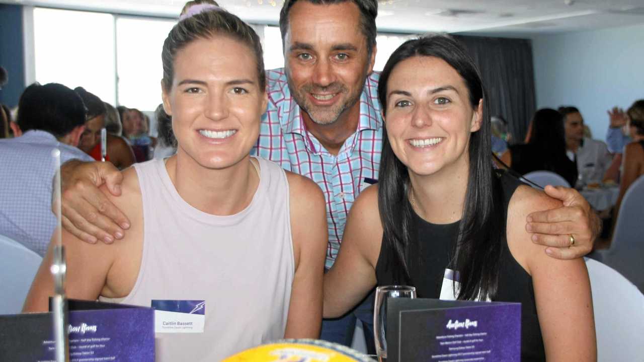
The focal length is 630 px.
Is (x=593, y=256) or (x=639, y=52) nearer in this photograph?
(x=593, y=256)

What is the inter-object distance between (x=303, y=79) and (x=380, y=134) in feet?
1.19

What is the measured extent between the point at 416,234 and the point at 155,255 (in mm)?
721

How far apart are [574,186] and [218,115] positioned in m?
4.80

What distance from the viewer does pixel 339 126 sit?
7.83 ft

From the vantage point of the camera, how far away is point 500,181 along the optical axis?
5.86 ft

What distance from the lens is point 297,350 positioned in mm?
762

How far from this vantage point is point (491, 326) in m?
0.98

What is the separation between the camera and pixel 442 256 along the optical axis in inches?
68.4

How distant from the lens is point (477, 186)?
1.74m

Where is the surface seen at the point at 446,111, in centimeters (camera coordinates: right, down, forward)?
(33, -19, 170)

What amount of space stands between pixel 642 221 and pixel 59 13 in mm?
10975

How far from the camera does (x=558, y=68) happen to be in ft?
54.4

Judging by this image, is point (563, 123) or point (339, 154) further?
point (563, 123)

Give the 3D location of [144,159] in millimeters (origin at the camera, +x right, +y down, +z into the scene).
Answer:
(-2104, -257, 7508)

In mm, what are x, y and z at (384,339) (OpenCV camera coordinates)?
(120, 304, 1217)

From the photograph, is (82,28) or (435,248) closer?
(435,248)

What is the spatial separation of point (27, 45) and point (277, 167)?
11.2m

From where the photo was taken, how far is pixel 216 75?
153cm

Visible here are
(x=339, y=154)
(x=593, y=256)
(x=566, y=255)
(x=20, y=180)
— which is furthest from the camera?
(x=593, y=256)

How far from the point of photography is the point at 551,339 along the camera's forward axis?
5.05 feet

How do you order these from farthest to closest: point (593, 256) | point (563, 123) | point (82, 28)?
point (82, 28), point (563, 123), point (593, 256)

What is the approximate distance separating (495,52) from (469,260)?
641 inches
